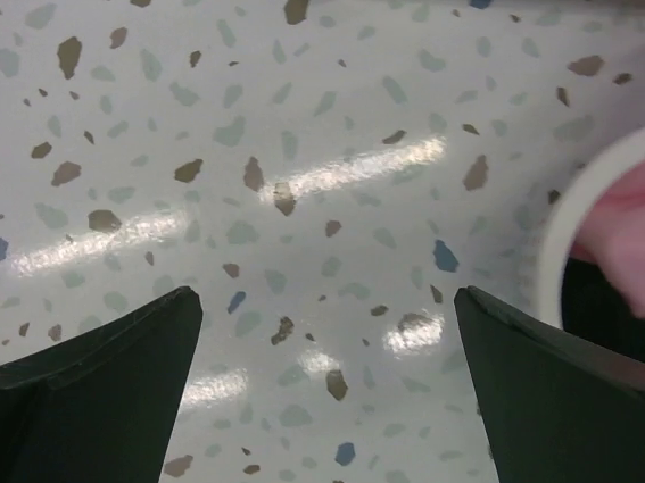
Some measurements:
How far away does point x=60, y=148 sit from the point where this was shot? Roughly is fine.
About 0.28 m.

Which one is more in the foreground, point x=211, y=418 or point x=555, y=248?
Point x=555, y=248.

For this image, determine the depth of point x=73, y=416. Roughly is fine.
About 0.08 m.

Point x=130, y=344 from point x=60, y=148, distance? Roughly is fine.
About 0.23 m.

